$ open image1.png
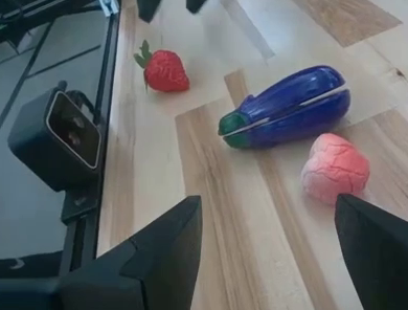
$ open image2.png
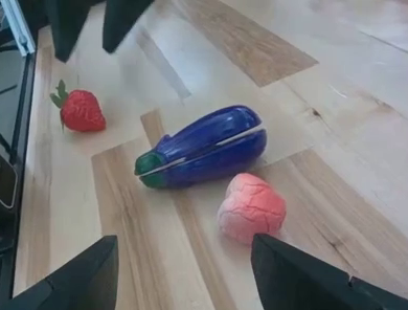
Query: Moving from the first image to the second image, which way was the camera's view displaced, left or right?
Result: right
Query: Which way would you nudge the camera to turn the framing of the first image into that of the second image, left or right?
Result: right
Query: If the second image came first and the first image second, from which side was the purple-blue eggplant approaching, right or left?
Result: left
